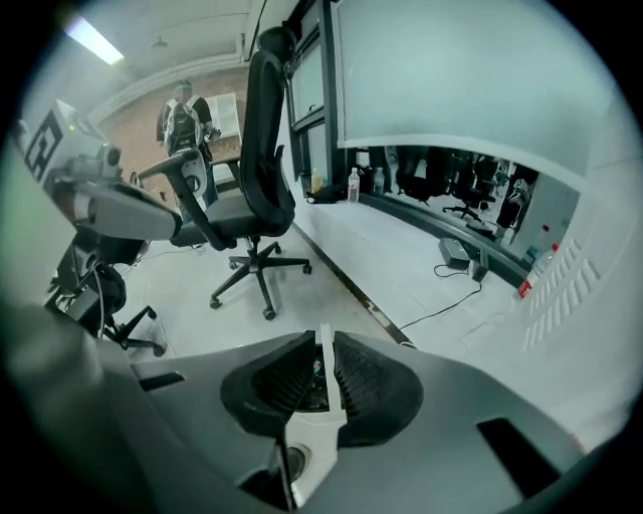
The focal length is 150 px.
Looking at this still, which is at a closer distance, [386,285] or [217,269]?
[386,285]

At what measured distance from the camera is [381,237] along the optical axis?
2.003 ft

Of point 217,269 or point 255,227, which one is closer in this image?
point 255,227

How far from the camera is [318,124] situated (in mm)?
1251

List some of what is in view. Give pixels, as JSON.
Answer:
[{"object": "thin white handle", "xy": [334, 389]}]

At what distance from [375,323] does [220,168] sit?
292.8 cm

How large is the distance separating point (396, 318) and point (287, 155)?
2080 mm

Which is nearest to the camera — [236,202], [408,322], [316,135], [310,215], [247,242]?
[408,322]

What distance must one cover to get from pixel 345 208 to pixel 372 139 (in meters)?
0.47

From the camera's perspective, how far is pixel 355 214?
829 mm

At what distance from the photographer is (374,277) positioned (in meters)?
0.64

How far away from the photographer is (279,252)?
4.073ft

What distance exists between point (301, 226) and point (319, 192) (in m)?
0.38

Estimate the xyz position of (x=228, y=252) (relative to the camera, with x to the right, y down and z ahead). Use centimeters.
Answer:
(-90.4, -5.3, 129.2)

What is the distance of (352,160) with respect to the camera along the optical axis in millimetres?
1046

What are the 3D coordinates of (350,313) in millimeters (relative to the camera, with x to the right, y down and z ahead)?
(135, 294, 768)

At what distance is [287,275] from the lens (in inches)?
40.40

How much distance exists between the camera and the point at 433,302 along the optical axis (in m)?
0.40
